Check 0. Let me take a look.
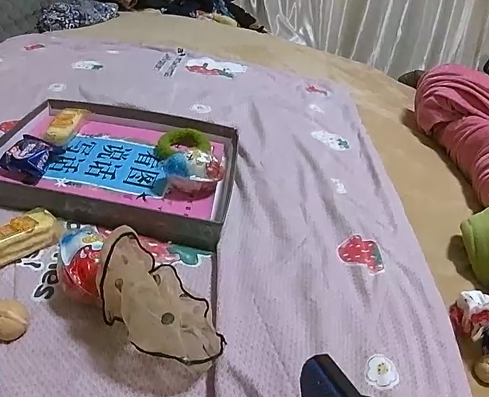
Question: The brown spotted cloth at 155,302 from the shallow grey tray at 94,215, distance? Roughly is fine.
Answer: I get 0.18 meters.

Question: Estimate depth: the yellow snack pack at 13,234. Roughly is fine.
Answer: It's roughly 0.28 meters from the lens.

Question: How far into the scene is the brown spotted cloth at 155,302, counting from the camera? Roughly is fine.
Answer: Around 0.22 meters.

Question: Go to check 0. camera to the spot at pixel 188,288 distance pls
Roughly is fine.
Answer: Close to 0.31 meters.

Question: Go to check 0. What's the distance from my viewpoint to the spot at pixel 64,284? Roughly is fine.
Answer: The depth is 0.25 meters.

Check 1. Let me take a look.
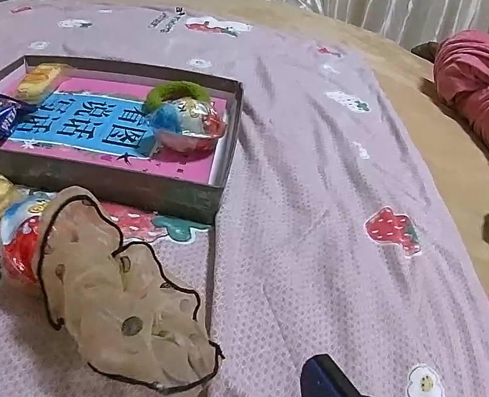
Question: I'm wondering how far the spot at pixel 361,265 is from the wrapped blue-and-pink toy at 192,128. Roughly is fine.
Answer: approx 0.18 meters

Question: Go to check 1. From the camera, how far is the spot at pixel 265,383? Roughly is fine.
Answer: Approximately 0.18 meters.

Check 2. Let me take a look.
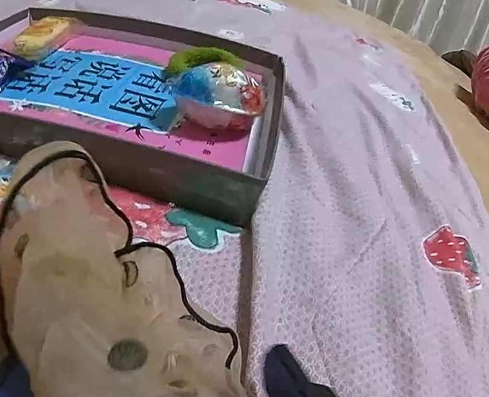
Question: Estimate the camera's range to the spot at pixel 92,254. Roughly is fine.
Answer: About 0.08 meters.

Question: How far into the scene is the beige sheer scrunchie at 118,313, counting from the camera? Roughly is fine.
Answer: It's 0.08 meters away.

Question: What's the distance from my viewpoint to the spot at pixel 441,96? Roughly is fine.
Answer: Maybe 0.68 meters.

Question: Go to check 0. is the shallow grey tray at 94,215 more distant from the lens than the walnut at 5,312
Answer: Yes

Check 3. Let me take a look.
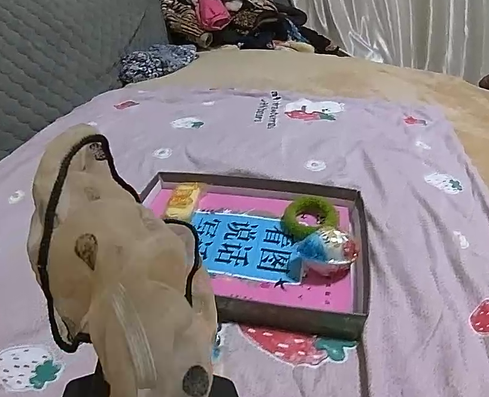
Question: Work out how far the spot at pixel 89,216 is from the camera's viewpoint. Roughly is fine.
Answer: Somewhere near 0.08 meters.

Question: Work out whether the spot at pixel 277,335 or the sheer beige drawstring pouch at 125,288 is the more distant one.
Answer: The more distant is the spot at pixel 277,335.

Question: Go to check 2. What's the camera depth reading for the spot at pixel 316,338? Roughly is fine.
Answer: The camera is 0.16 meters from the spot at pixel 316,338.

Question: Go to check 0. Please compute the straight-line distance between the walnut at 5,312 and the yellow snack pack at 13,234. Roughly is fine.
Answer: They're about 0.09 meters apart.

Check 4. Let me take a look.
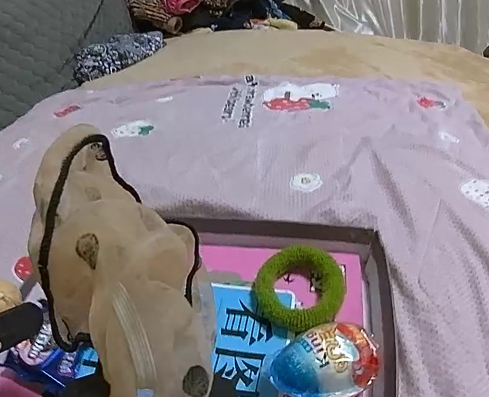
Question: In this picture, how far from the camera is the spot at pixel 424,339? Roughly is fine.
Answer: About 0.25 meters from the camera.

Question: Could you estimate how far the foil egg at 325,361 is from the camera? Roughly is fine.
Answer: Its depth is about 0.19 meters.

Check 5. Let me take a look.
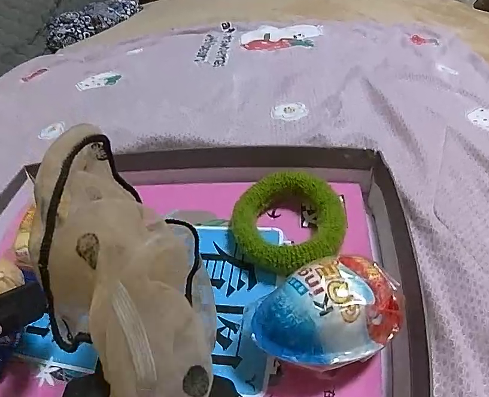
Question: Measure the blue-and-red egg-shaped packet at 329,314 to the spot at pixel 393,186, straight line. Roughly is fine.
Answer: The distance is about 0.12 meters.

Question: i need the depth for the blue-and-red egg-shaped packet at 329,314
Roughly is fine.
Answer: Somewhere near 0.14 meters.

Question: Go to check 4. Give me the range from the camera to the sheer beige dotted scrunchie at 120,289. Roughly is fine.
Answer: That's 0.07 meters.

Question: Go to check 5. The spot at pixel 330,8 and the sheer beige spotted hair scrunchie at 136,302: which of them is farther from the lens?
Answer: My answer is the spot at pixel 330,8.

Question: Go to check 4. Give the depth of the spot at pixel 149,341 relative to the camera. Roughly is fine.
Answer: Around 0.07 meters.

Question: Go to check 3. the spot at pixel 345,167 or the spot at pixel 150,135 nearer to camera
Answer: The spot at pixel 345,167 is nearer.

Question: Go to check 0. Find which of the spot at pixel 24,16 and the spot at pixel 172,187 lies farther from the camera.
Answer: I think the spot at pixel 24,16.

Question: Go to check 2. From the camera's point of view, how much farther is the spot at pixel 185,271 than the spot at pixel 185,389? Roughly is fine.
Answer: Roughly 0.10 meters farther from the camera.

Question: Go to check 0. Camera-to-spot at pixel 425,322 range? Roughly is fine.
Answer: The depth is 0.35 meters.

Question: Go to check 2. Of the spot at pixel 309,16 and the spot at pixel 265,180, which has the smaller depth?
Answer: The spot at pixel 265,180.

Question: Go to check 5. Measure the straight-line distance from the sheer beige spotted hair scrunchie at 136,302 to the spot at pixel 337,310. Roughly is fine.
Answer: approx 0.09 meters

